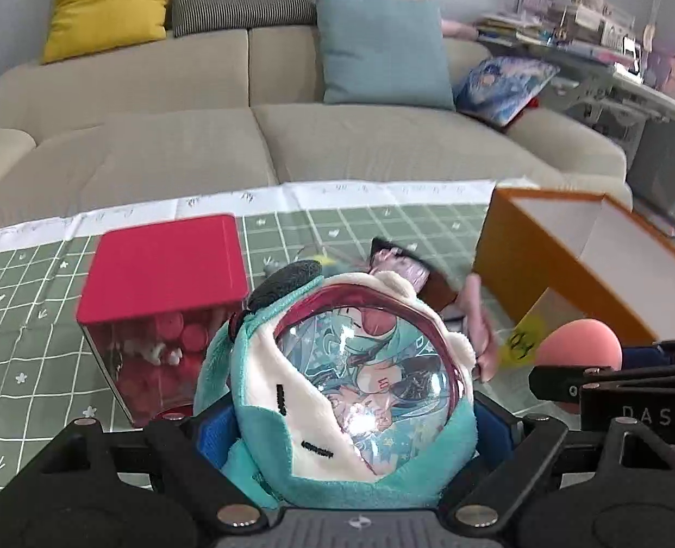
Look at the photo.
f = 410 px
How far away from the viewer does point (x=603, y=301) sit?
approx. 289 millimetres

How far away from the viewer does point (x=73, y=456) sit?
approx. 72 millimetres

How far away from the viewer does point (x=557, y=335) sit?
approx. 192 millimetres

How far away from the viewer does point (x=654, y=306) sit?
approx. 405 millimetres

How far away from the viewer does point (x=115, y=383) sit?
approx. 245 millimetres

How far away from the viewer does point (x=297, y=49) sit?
approx. 1197 millimetres

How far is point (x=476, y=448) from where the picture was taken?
approx. 111 millimetres

